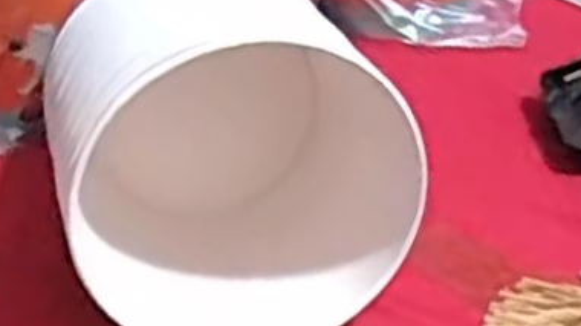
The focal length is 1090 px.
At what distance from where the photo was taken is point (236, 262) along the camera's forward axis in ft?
2.165

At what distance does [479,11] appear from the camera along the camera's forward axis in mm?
878

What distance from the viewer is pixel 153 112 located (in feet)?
2.008

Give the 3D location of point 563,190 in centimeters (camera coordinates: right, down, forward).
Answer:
(17.1, 1.7, 69.1)

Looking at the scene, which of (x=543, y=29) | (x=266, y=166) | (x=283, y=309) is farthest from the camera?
(x=543, y=29)

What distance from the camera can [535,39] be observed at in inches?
34.01

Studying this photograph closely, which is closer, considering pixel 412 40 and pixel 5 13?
pixel 5 13

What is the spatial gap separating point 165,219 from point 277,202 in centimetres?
6.7

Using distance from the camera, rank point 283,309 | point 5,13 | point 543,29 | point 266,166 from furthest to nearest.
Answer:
point 543,29
point 5,13
point 266,166
point 283,309

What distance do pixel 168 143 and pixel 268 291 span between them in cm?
11.5

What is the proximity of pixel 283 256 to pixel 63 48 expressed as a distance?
0.181 meters

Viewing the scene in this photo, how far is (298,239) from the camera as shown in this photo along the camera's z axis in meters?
0.654

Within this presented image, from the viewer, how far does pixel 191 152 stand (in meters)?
0.626

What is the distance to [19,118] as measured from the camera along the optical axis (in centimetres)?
75.2

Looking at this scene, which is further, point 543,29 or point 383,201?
point 543,29

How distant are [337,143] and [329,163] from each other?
1.5 cm

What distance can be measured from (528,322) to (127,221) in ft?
0.780

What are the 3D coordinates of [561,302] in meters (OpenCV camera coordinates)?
(0.139, 0.071, 0.564)

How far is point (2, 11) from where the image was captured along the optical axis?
2.326 ft

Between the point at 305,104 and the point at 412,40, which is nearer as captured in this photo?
the point at 305,104

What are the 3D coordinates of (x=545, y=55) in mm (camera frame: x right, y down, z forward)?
(194, -82, 840)

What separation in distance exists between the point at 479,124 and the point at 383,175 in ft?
0.521

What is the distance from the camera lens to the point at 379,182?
2.055ft
